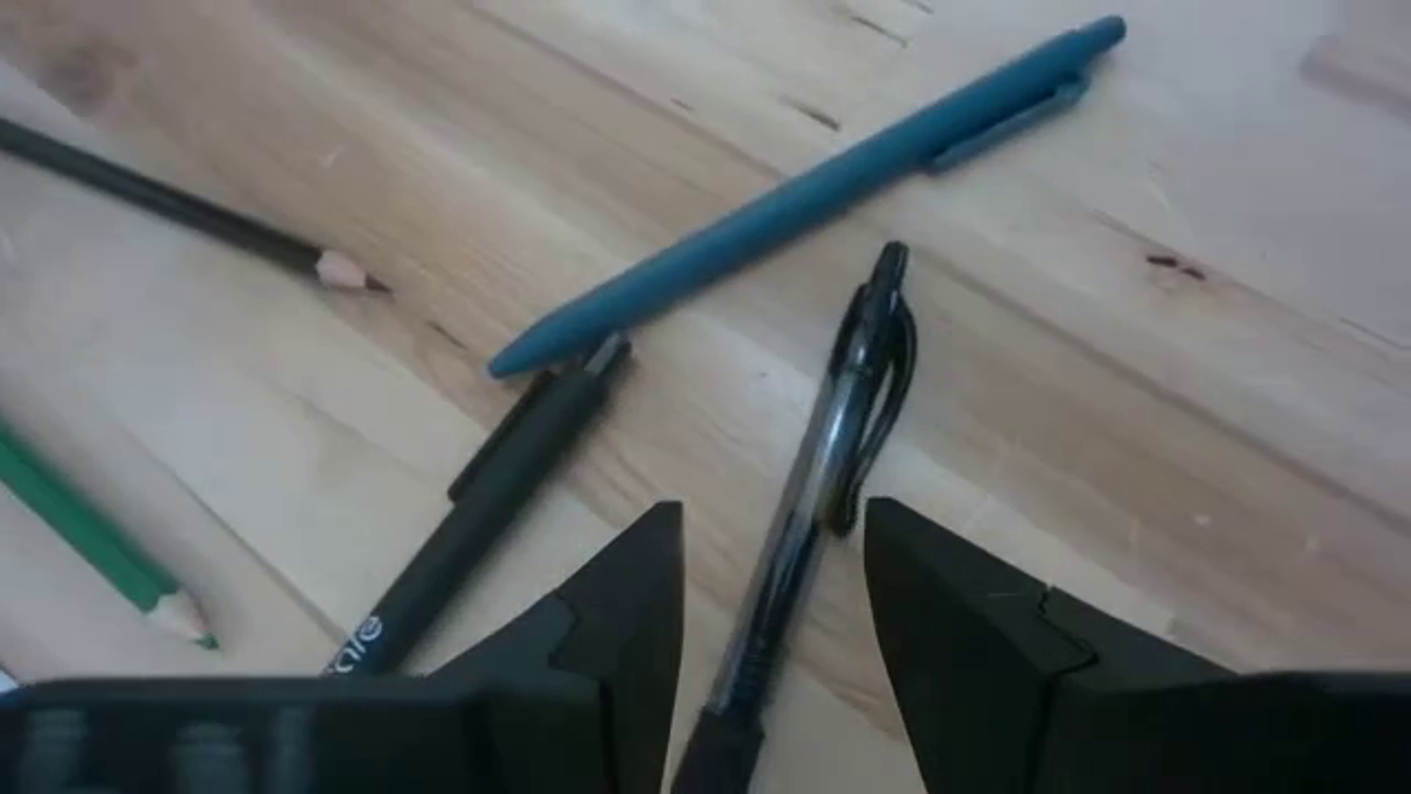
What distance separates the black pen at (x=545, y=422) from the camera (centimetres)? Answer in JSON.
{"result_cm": 13.0}
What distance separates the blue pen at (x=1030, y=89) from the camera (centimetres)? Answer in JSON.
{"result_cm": 14.4}
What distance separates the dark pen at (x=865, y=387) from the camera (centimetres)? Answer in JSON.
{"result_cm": 12.9}
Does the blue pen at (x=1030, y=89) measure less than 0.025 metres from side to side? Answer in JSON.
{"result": true}
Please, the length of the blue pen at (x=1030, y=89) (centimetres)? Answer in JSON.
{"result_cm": 14.3}
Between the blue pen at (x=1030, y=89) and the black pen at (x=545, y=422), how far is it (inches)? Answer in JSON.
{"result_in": 4.6}
